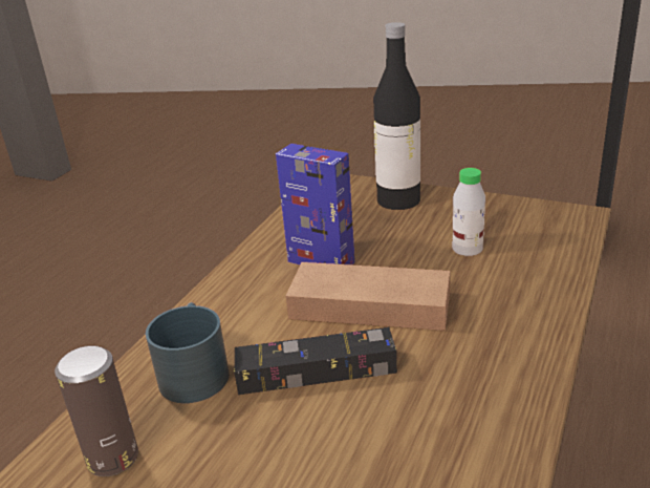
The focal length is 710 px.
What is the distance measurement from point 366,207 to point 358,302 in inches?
13.26

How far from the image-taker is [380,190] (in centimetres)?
121.6

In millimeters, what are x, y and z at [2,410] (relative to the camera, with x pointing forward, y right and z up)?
(2094, -916, -475)

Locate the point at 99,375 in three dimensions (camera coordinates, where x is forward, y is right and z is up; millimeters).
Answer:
(690, -213, -124)

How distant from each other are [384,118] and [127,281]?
5.723ft

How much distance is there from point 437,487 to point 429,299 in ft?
0.889

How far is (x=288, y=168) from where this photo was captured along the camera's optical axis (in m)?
1.003

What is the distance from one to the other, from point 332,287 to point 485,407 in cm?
26.7

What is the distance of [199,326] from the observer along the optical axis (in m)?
0.882

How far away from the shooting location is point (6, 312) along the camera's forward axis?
2.531 meters

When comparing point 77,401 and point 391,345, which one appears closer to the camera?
point 77,401

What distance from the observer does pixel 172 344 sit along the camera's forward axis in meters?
0.885

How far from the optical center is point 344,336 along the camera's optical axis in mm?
864

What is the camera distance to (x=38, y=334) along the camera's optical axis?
2404 millimetres

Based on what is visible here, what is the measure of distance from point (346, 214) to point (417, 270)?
0.132 meters

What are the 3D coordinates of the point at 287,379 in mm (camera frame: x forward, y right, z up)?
(838, -43, -158)

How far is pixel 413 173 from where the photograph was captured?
1.187 m

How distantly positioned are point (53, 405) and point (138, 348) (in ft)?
4.331

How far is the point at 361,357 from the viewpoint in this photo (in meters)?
0.834

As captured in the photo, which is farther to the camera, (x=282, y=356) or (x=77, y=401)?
(x=282, y=356)
